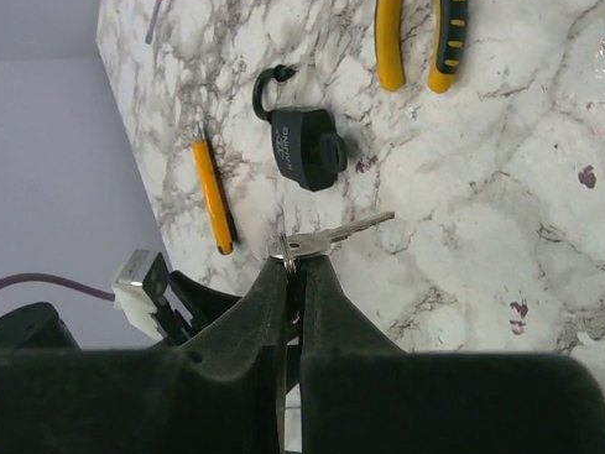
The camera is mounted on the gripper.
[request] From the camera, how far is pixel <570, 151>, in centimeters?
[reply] 20.3 cm
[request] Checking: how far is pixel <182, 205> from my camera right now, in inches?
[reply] 26.0 in
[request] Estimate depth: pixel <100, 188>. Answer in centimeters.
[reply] 81.9 cm
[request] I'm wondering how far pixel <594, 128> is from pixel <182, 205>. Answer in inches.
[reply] 21.5 in
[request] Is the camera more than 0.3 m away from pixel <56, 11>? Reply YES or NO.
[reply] YES
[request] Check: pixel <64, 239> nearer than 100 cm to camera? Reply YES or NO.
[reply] YES
